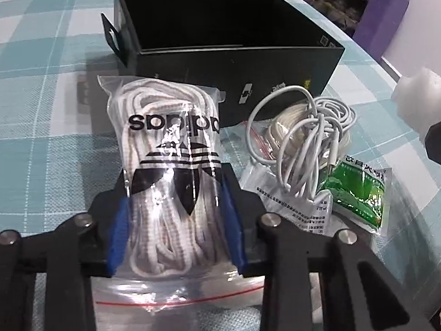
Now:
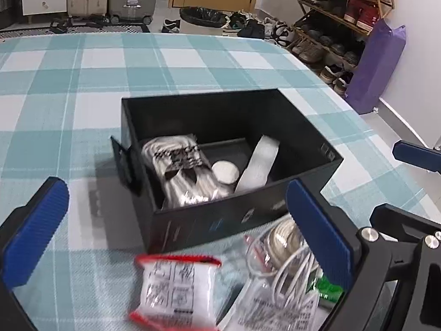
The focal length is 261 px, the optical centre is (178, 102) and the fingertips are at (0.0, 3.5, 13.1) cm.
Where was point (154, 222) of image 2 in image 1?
[138, 65]
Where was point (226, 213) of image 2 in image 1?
[221, 85]
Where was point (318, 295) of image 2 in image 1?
[331, 197]
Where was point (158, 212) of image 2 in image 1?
[143, 53]
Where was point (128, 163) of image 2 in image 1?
[118, 40]
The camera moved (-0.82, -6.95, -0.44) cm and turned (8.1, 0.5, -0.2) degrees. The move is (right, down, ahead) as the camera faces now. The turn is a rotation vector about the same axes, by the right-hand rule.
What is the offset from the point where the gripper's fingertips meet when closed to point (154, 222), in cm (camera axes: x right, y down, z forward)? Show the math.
Same point in image 1: (138, 65)
Lens distortion: too large to triangulate
Estimated depth ≈ 14.4 cm
Right of the camera ≈ -1.4 cm
Down from the camera ≈ 7.2 cm
From the fingertips = (right, down, depth) − fingertips = (-1.4, 7.2, 14.4) − (0.0, 3.5, 13.1) = (-1.4, 3.7, 1.3) cm
Between the fingers? no
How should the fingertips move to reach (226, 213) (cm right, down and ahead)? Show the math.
Same point in image 1: (221, 85)
Lens distortion: too large to triangulate
Estimated depth ≈ 16.6 cm
Right of the camera ≈ 3.3 cm
Down from the camera ≈ 7.6 cm
From the fingertips = (right, down, depth) − fingertips = (3.3, 7.6, 16.6) − (0.0, 3.5, 13.1) = (3.3, 4.1, 3.5) cm
Between the fingers? no
